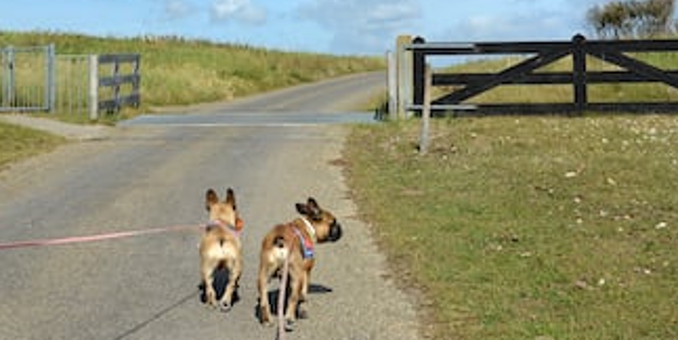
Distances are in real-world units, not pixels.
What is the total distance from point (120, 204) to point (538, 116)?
11007 millimetres

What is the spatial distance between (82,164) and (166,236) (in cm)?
603

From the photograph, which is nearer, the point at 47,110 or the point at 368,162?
the point at 368,162

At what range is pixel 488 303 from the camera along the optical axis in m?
6.39

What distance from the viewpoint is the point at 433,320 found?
612cm

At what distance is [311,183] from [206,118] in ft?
32.5

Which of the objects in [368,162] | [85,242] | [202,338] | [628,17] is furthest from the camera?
[628,17]

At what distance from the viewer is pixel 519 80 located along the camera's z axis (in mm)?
18772

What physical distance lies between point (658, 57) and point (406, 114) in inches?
362

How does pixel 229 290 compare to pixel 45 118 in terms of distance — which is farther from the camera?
pixel 45 118

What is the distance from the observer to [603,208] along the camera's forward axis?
32.4ft

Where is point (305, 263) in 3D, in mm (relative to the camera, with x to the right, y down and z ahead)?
(-235, 641, 6057)

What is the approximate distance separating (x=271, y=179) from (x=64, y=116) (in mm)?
11145

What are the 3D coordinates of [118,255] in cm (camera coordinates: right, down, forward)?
(-205, 79, 803)

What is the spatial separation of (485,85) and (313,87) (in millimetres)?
20225

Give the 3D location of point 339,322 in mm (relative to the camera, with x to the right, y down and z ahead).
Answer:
(-6, 1049, 6124)

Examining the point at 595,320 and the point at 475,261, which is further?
the point at 475,261

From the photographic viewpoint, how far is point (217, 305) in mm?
6427

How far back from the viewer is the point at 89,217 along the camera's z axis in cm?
985

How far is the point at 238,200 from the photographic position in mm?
11003

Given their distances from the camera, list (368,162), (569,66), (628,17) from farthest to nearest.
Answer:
(628,17) → (569,66) → (368,162)

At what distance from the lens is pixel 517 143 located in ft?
50.1

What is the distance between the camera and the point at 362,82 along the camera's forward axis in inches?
1605
